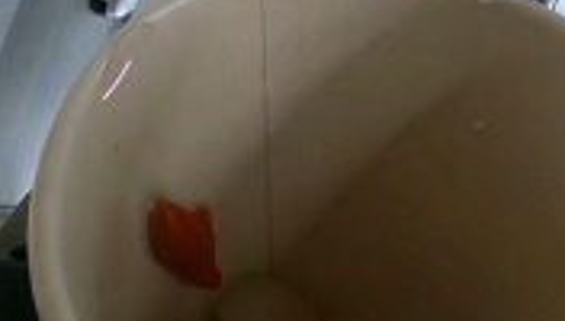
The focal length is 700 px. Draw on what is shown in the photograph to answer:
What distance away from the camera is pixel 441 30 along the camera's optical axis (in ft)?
0.34

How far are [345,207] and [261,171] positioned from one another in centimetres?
2.2

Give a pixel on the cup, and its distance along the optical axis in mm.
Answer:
(502, 171), 108 mm

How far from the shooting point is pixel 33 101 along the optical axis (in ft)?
6.28

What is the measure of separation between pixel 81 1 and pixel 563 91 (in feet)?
6.55

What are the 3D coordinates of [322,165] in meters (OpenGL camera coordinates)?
(0.007, -0.001, -0.128)

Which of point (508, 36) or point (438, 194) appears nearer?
point (508, 36)

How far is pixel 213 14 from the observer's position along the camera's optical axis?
0.307 ft

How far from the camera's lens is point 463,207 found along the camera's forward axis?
119 mm

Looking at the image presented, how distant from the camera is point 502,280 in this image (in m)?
0.12

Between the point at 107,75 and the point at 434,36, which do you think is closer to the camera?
the point at 107,75

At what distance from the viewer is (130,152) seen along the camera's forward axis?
0.09 m

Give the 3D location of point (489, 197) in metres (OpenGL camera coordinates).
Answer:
(0.033, -0.006, -0.113)

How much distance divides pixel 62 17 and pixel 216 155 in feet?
6.23

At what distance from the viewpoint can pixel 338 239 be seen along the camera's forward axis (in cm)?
14.1

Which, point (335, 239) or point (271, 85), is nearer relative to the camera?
point (271, 85)

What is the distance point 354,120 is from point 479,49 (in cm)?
2.7

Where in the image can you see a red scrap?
(181,239)

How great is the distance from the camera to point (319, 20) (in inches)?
4.08
